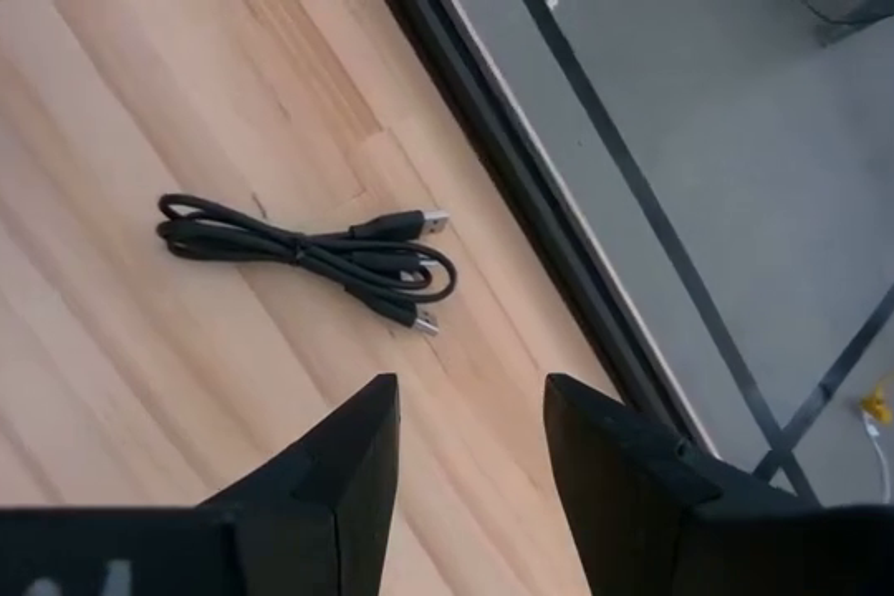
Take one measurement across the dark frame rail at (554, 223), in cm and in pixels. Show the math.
Real size ~ 2.8 cm
Edges: (528, 239), (576, 211)
Apparent size = sqrt((576 - 528)**2 + (239 - 211)**2) = 56 px
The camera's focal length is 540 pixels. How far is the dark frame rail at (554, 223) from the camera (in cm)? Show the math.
Distance = focal length * real size / apparent size = 540 * 2.8 / 56 = 27.0 cm
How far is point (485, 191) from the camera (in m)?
0.27
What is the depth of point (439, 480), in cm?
23.9
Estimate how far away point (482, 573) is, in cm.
24.2
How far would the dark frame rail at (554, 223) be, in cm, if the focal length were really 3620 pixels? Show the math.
Distance = focal length * real size / apparent size = 3620 * 2.8 / 56 = 181.0 cm
